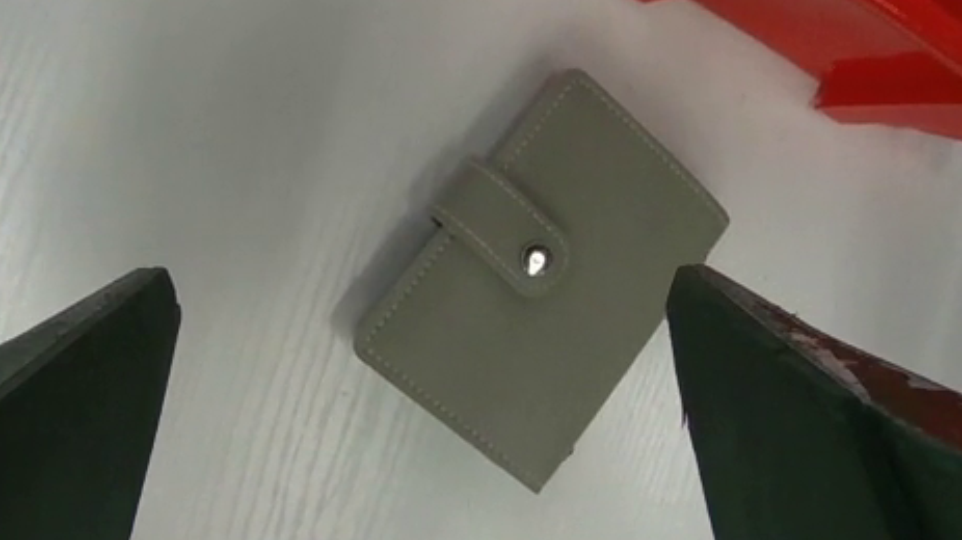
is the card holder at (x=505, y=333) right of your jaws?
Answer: yes
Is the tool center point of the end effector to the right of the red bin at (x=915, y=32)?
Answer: no
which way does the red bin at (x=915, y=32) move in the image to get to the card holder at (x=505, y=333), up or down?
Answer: down
